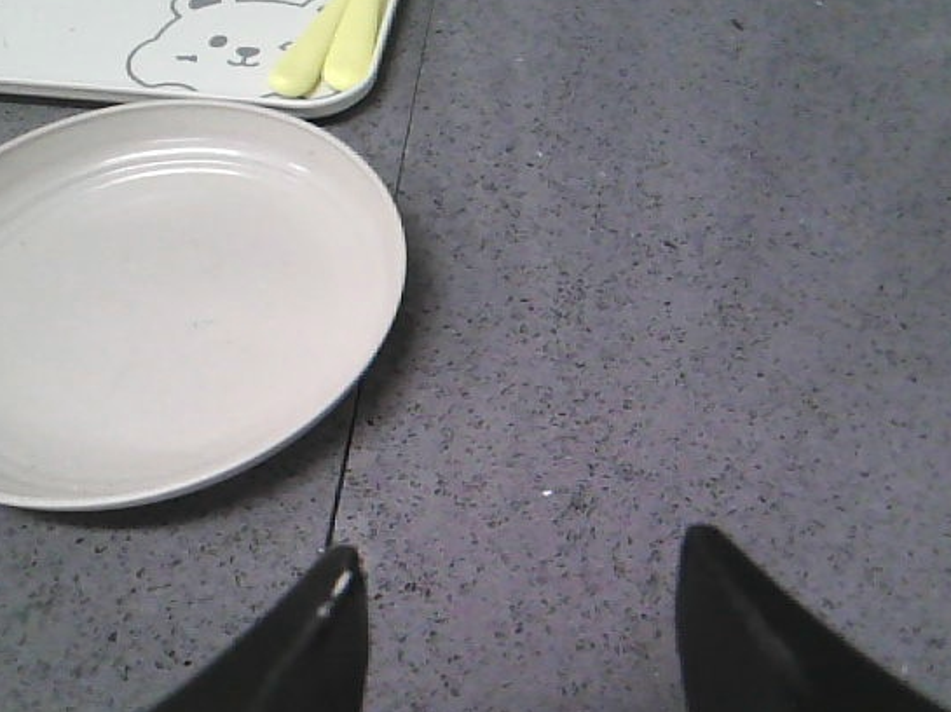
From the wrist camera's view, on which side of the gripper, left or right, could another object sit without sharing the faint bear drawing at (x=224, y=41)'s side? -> Right
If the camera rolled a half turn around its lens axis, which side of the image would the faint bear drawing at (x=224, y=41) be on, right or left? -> Right
